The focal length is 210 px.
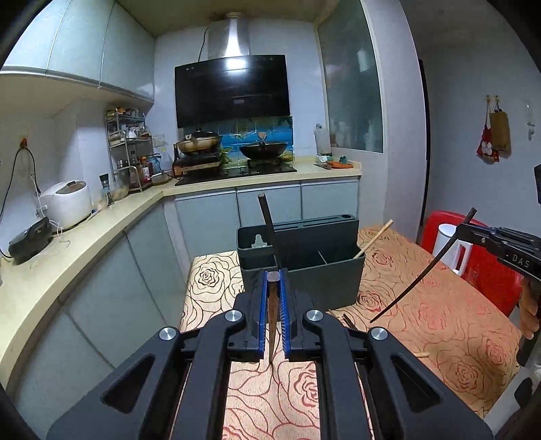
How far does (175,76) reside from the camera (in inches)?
45.43

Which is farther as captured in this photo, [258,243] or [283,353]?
[258,243]

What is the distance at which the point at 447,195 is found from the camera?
1.599 metres

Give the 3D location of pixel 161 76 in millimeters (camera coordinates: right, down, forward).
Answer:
(-892, -1221, 1218)

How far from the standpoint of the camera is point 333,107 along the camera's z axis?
1380 millimetres

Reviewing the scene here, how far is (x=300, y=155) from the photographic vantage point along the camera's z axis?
5.396ft

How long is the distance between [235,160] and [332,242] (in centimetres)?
140.8

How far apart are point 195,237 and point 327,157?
113.2 centimetres

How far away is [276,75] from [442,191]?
2012 mm

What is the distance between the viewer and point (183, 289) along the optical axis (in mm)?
1274

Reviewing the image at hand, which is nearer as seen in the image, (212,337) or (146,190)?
(212,337)

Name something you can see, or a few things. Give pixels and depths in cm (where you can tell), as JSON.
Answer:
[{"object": "rose-patterned tablecloth", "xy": [439, 311], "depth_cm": 28.9}, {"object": "dark stick", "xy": [425, 272]}, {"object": "white rice cooker", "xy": [65, 203]}, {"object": "brown chopstick", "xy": [273, 325]}]

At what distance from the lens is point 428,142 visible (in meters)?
1.670

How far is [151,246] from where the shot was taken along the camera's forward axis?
913 millimetres

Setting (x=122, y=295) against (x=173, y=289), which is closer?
(x=122, y=295)

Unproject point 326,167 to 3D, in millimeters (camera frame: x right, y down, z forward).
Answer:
(354, -355, 1235)

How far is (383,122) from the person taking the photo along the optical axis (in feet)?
2.733

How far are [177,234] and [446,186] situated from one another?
2.519 m
